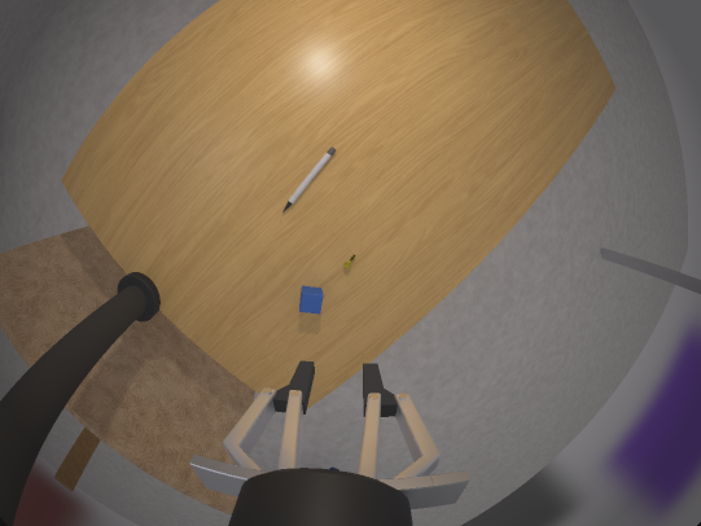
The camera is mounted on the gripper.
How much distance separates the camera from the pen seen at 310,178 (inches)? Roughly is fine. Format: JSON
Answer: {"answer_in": 15}
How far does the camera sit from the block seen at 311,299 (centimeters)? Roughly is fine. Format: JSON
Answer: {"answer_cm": 42}
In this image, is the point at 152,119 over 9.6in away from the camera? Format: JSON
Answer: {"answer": true}
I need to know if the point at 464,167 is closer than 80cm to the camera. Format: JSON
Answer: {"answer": true}
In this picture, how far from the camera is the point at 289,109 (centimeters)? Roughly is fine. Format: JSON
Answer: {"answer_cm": 37}
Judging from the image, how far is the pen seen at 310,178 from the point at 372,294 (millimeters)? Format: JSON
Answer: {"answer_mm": 220}
